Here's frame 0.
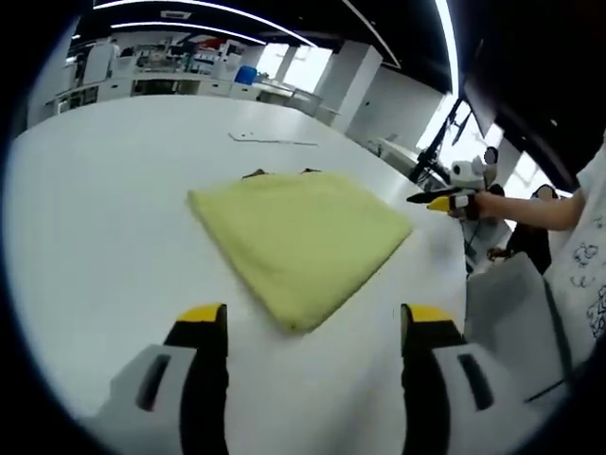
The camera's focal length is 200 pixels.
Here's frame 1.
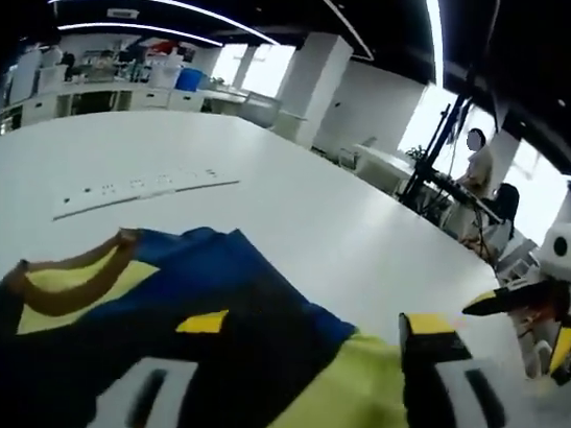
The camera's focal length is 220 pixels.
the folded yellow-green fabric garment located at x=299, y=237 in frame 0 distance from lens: 23.3 centimetres
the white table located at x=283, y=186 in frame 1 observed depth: 39.0 centimetres
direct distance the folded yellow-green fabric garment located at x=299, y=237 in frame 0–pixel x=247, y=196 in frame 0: 8.7 centimetres
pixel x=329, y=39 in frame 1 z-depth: 329.3 centimetres
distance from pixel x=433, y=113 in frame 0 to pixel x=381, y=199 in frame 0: 504.6 centimetres
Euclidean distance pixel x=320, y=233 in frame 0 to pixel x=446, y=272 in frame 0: 28.5 centimetres
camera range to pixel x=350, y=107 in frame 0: 408.1 centimetres
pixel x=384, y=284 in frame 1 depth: 23.1 centimetres
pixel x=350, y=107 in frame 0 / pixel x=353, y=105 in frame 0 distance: 14.4 centimetres
